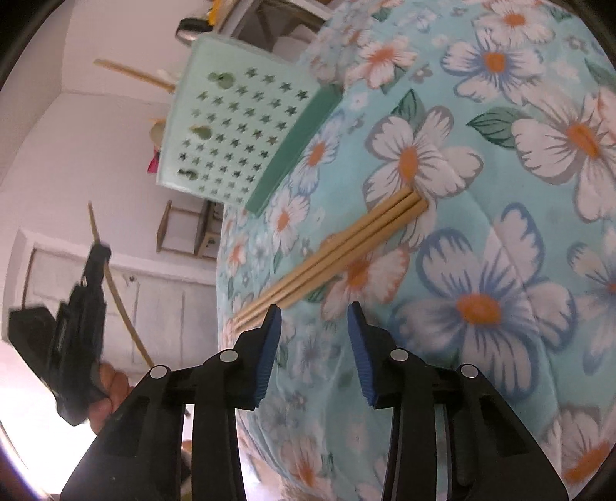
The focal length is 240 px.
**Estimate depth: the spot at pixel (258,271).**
About 243 millimetres

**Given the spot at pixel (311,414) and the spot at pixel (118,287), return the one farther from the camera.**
The spot at pixel (118,287)

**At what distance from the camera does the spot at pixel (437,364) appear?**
About 75 millimetres

